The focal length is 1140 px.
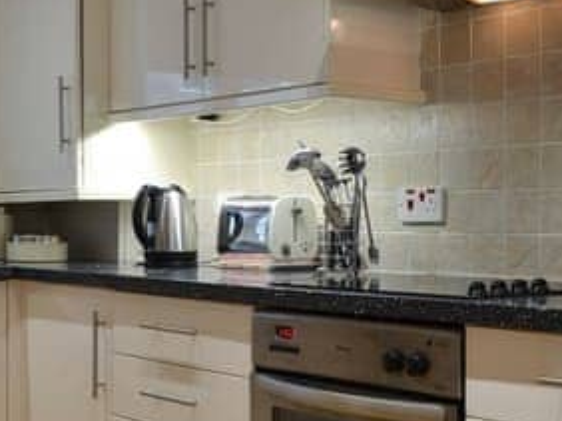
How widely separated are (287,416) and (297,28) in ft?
3.31

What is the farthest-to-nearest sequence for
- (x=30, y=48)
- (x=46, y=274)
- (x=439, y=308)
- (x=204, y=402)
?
(x=30, y=48) → (x=46, y=274) → (x=204, y=402) → (x=439, y=308)

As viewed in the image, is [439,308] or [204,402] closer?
[439,308]

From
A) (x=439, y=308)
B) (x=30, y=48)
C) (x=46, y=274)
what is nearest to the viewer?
(x=439, y=308)

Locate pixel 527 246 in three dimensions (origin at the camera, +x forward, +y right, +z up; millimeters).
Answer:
(2715, 585, -85)

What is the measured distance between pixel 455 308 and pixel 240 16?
1320 mm

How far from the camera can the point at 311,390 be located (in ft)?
7.53

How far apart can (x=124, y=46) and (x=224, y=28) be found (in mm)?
533

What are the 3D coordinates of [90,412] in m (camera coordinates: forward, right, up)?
(3.06, -0.51, -0.54)

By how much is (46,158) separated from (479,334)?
2099 millimetres

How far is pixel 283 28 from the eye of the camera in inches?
115

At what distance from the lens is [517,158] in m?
2.75

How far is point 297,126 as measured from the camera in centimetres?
334

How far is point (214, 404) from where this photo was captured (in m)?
2.60

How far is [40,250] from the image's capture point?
3.85 meters

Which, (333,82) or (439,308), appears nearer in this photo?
(439,308)

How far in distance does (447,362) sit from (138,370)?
1.07 m

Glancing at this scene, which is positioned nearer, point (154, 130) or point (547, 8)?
point (547, 8)

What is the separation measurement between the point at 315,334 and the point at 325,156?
103 cm

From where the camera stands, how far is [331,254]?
3053 millimetres

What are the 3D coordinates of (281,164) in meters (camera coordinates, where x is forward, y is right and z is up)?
(3.40, 0.00, 0.14)

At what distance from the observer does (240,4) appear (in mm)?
3062

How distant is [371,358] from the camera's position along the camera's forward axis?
2.17m
